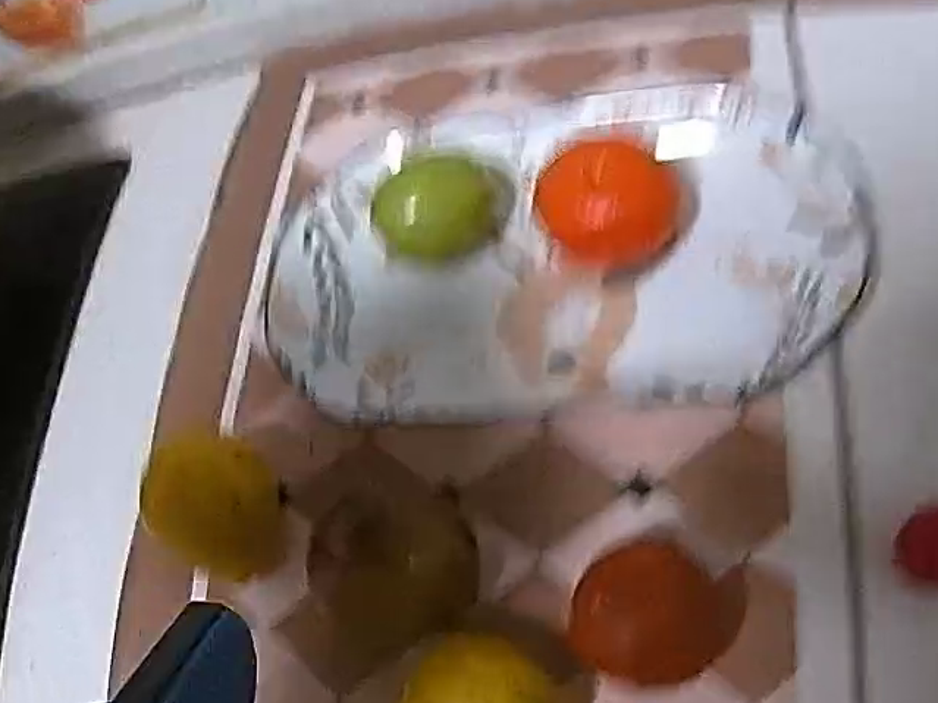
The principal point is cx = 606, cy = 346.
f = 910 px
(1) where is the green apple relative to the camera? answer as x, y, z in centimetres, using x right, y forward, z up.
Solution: (-7.2, 38.8, 6.8)
